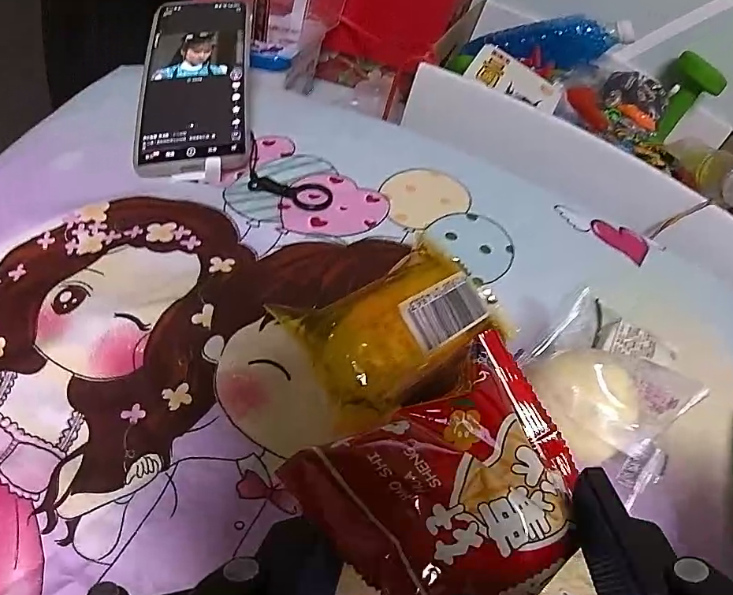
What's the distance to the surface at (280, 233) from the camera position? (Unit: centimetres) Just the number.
26.9

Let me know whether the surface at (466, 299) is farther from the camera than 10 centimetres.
yep

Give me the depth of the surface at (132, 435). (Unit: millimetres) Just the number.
185

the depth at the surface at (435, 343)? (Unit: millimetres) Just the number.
197

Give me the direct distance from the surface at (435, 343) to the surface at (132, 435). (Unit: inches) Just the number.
5.4

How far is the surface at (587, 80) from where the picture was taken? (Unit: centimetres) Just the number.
51.6

